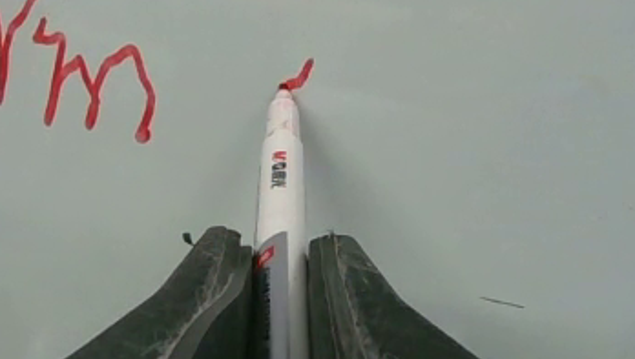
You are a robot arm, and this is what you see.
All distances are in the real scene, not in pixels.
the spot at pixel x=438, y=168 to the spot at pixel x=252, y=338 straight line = 102 mm
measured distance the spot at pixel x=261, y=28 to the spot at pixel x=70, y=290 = 110 mm
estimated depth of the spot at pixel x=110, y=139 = 240 mm
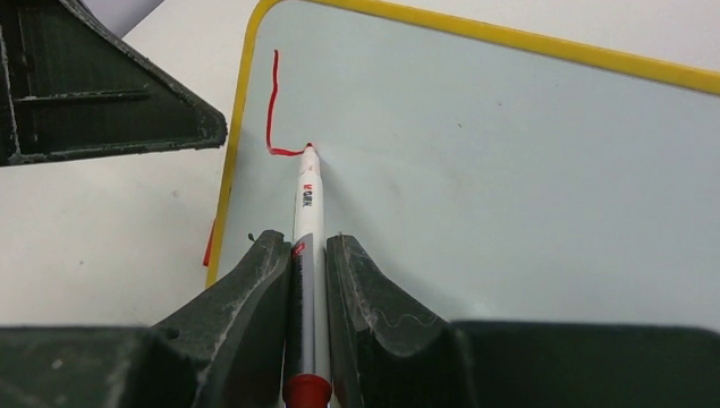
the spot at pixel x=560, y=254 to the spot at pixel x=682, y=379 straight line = 146 mm
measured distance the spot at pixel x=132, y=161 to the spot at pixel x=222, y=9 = 228 mm
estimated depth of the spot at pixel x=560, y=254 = 171 mm
